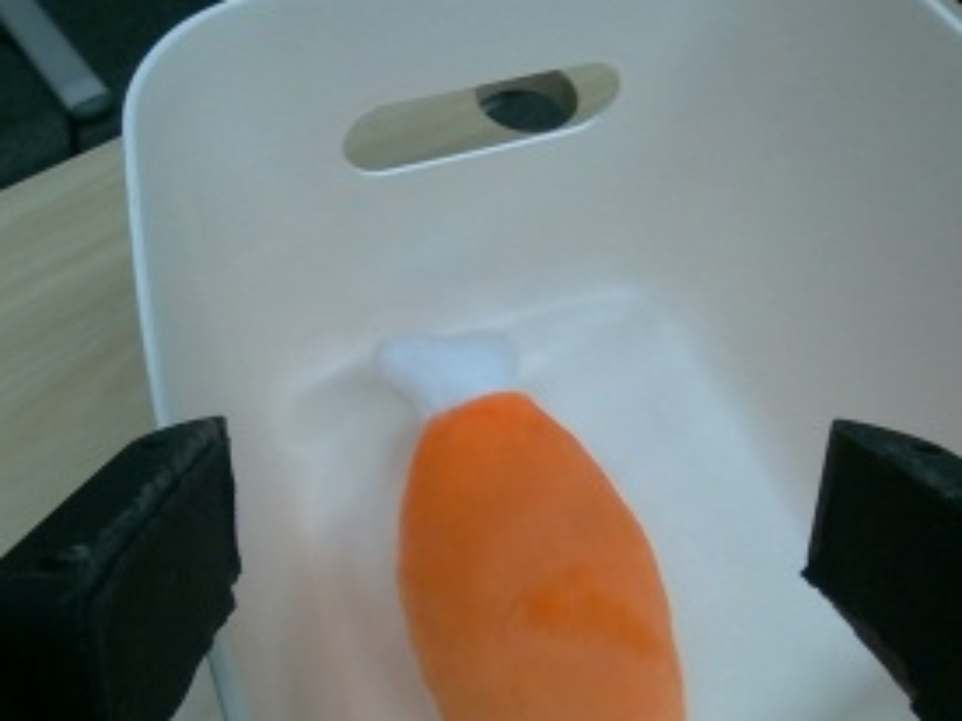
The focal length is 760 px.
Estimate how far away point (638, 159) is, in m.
0.25
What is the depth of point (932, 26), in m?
0.18
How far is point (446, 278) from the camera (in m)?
0.27
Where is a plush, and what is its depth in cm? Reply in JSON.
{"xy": [540, 607], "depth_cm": 20.4}
